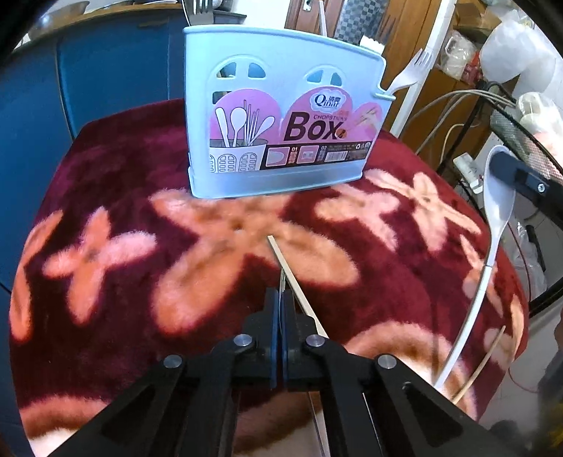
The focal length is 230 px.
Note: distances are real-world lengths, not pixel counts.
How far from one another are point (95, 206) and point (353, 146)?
252 millimetres

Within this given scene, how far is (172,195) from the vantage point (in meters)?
0.18

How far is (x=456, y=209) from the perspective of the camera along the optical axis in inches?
9.92

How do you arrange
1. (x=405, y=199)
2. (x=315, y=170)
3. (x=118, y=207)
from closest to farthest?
(x=118, y=207) → (x=315, y=170) → (x=405, y=199)

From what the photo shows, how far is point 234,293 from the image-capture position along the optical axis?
0.434 feet

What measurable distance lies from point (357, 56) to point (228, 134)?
114mm

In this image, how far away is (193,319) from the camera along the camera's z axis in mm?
116

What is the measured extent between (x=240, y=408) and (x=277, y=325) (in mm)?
55

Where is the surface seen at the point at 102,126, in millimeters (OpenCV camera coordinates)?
(-297, -174, 262)

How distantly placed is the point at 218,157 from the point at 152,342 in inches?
5.26

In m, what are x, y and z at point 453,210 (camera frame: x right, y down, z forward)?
(0.237, -0.028, 0.248)

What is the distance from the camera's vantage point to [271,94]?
0.13m

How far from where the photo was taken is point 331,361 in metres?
0.07

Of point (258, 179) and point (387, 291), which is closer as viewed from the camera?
point (387, 291)

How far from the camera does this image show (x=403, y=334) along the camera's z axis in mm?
128

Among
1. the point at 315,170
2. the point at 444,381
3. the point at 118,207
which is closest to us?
the point at 444,381

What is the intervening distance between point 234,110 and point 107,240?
134mm

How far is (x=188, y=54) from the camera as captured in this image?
0.10 m

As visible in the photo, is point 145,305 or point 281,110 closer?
point 145,305

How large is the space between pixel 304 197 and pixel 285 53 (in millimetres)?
124

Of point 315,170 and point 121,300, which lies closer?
point 121,300

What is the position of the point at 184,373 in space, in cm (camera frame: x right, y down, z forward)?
(-3.2, 4.7, 5.9)

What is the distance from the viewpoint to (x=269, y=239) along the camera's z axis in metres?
0.16
